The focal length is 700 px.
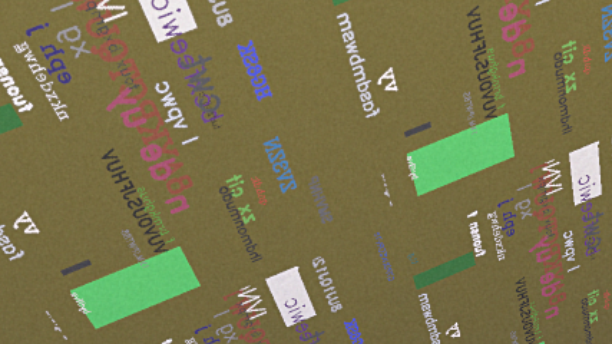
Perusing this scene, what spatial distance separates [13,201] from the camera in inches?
9.42

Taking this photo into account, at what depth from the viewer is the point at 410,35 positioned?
24.4cm

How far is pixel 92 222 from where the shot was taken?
25.1 centimetres

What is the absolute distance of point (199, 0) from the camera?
22.1 cm

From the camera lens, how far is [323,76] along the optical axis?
244 millimetres
